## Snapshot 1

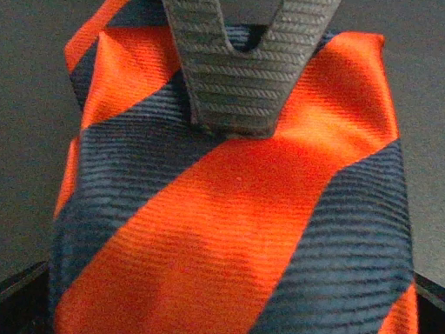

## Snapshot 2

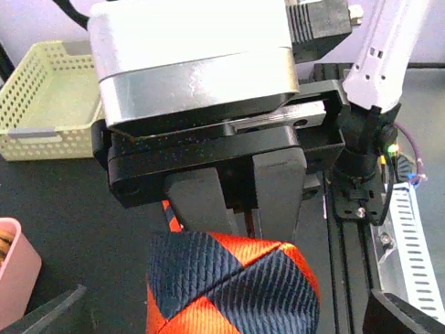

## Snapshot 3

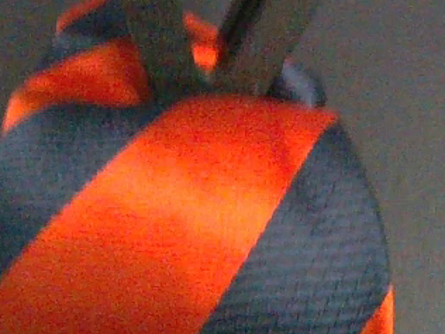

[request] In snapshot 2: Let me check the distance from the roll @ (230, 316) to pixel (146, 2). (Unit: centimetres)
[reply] Estimated: 6.5 cm.
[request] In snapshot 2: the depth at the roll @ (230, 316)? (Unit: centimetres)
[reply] I'd say 6.8 cm.
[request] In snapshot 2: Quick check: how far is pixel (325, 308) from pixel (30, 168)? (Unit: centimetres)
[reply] About 55.1 cm apart.
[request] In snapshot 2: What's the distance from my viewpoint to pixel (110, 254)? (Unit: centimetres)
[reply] Pixel (110, 254) sits about 51.6 cm away.
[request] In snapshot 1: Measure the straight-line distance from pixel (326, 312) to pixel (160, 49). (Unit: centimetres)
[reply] Roughly 5.9 cm in a straight line.
